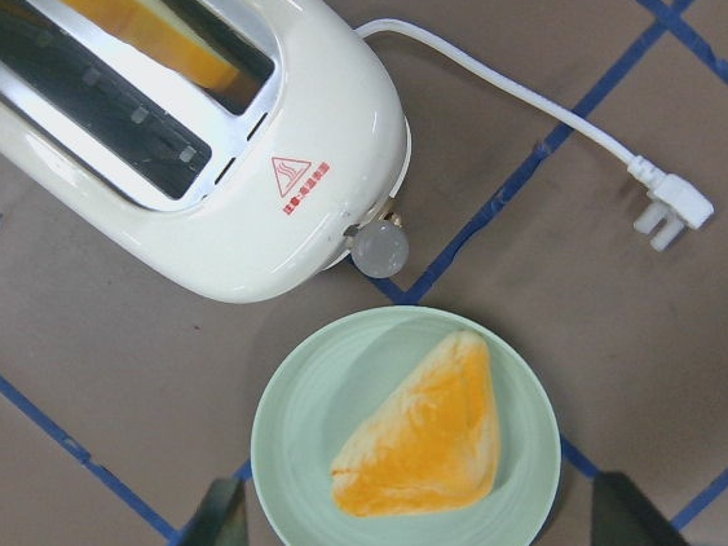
Please report the distance between the lens and the spot at pixel (3, 454). No need to be exact. Tell me briefly. Answer: Close to 17 in.
What is the distance between the spot at pixel (468, 65) and the spot at pixel (391, 36), measured point to point? No need to be exact. Answer in a sentence. Answer: It comes to 2 in.
The spot at pixel (393, 542) is it farther from camera than the spot at pixel (204, 528)? (yes/no) Answer: yes
How far is the spot at pixel (391, 36) from me, looking through this camera? No need to be exact. Answer in a sentence. Answer: It's roughly 15 in from the lens.
Estimate the real-world distance between the spot at pixel (3, 454) and the spot at pixel (445, 40). No need to be exact. Tell me briefly. Answer: About 17 in, straight-line.
Report the depth value at the spot at pixel (468, 65). No need to be exact. Tell me briefly. Answer: Looks like 15 in.
